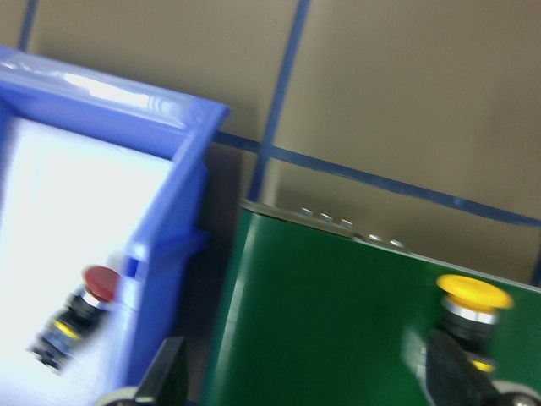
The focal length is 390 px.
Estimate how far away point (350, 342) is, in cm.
27.3
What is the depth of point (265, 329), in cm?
27.5
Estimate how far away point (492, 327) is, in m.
0.257
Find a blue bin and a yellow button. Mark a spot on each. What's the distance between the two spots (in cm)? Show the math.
Blue bin: pixel (167, 124), depth ≈ 27.4 cm
Yellow button: pixel (476, 295), depth ≈ 25.1 cm
Gap across the image ≈ 23.3 cm
Depth gap = 27.4 − 25.1 = 2.3 cm
Straight-line distance = √(gap across the image² + depth gap²) = √(23.3² + 2.3²) = 23.4 cm
